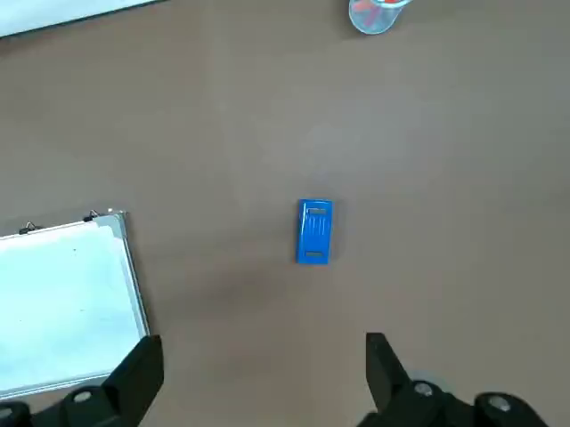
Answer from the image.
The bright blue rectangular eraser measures 5.3 centimeters across.
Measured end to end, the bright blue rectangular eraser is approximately 10.7 centimeters.
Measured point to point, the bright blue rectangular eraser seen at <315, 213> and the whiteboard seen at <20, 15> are 57.4 centimeters apart.
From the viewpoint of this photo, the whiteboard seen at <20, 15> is 55.6 centimeters away.
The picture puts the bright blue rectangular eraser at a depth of 56.3 centimeters.
